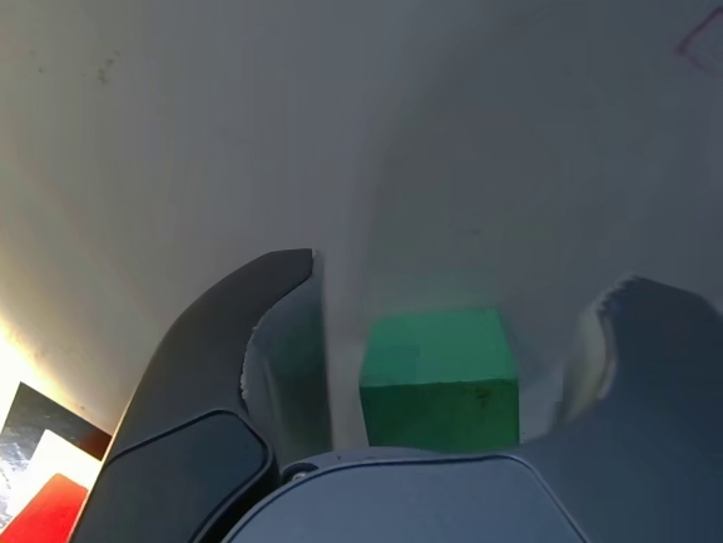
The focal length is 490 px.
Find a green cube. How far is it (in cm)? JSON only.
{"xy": [437, 388], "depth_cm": 12.3}
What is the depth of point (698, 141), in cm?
12.3
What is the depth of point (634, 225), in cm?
13.5
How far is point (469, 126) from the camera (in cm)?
13.2
